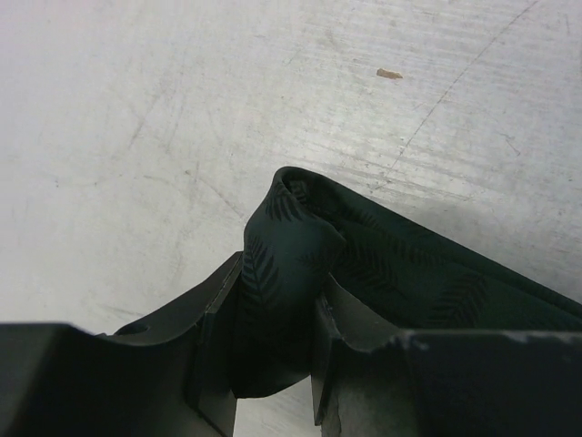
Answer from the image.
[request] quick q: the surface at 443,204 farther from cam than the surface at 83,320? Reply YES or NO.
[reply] NO
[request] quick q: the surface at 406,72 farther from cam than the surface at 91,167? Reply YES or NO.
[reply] NO
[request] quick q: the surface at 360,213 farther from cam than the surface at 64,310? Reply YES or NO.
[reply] NO
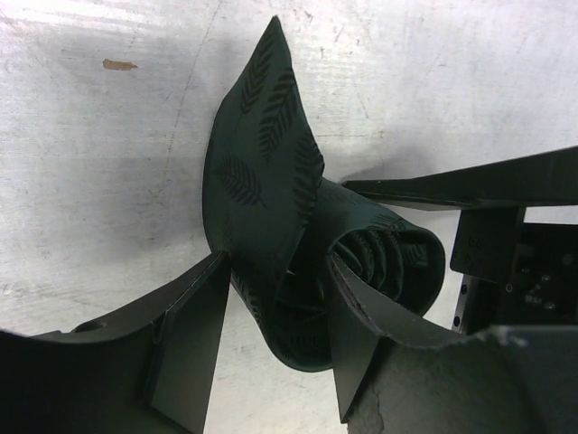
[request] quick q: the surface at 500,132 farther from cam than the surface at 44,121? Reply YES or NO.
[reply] YES
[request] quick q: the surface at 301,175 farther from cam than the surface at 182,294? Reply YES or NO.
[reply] YES
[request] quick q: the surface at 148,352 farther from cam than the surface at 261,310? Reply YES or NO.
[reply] NO
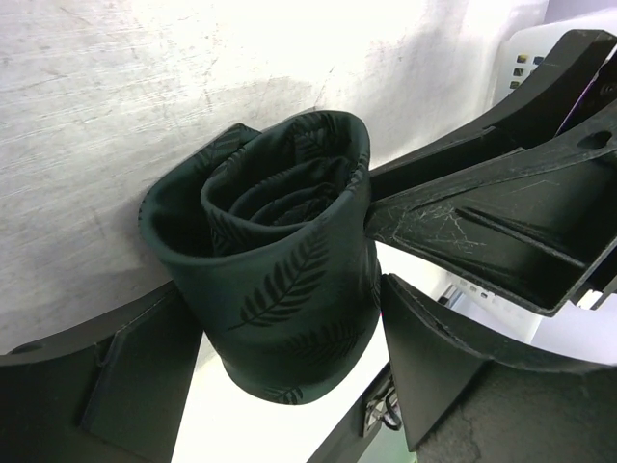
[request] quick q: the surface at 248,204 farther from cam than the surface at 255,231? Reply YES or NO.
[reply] YES
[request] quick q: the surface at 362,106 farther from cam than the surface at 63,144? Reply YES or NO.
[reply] YES
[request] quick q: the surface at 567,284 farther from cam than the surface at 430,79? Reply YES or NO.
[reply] NO
